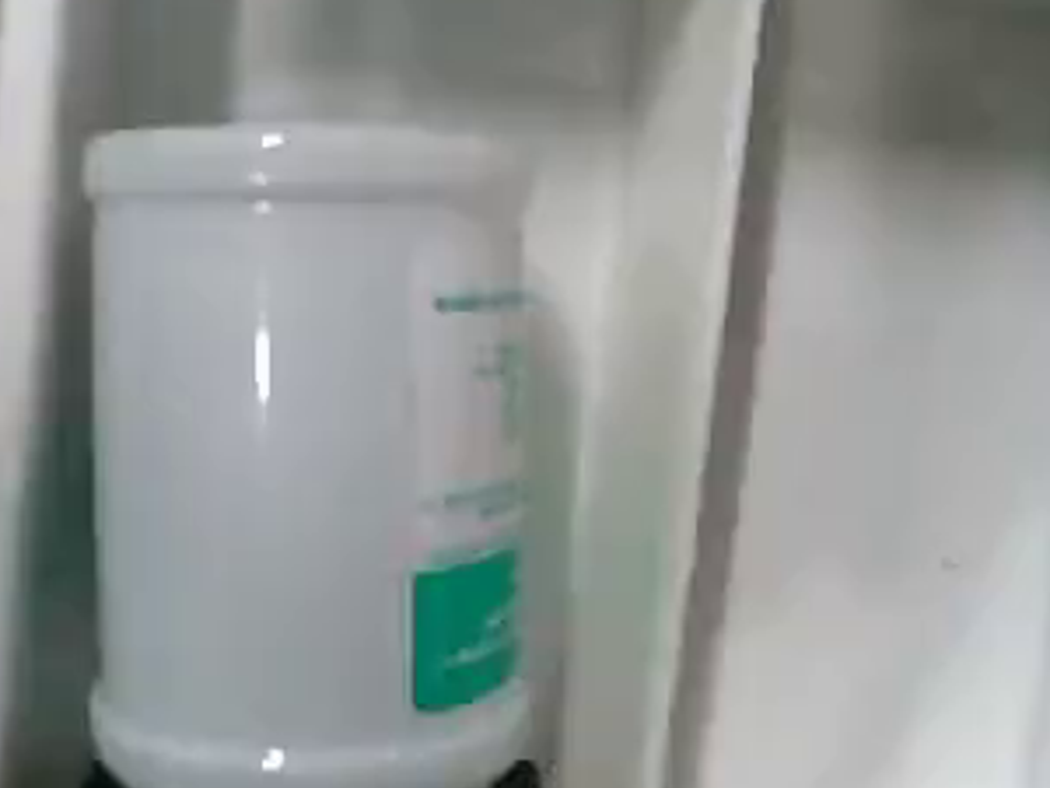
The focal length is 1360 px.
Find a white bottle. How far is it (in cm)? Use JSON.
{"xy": [306, 288], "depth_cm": 11.6}
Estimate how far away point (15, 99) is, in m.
0.120
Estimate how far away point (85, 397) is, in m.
0.136
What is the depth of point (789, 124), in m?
0.165
